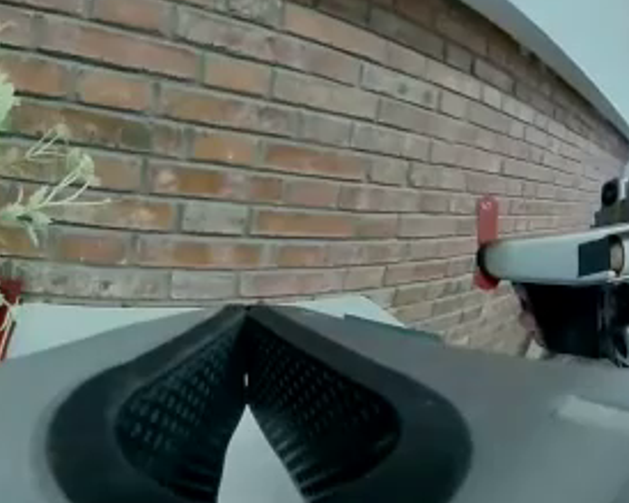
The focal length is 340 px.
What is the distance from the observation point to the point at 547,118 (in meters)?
1.11

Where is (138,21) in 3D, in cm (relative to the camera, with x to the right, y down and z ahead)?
(-23.4, -30.5, 35.6)

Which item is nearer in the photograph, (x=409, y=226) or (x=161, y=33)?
(x=161, y=33)

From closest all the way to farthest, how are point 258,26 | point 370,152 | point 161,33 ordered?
point 161,33, point 258,26, point 370,152

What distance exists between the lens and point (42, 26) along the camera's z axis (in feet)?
0.95

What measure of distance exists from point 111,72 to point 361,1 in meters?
0.47

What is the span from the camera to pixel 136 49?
37.1 cm

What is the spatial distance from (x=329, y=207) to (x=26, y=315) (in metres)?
0.54

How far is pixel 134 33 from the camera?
36.0 cm

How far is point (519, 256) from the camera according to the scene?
21.7 centimetres

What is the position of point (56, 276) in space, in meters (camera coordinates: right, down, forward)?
(-0.375, 0.061, 0.439)

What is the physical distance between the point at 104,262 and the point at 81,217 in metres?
0.08

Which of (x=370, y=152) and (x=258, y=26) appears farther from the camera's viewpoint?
(x=370, y=152)

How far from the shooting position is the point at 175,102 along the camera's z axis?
43.4 centimetres

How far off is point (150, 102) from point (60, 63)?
138 mm

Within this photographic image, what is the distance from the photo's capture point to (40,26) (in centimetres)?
28.7

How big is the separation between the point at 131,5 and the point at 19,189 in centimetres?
30.7

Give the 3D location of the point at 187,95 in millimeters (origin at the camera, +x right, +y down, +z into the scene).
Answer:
(-181, -221, 439)

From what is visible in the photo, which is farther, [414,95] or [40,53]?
[414,95]

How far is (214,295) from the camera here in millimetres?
603

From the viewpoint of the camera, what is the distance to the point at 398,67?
0.64 meters

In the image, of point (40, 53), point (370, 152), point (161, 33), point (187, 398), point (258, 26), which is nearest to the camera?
point (187, 398)

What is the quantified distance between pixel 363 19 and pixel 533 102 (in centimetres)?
78.6
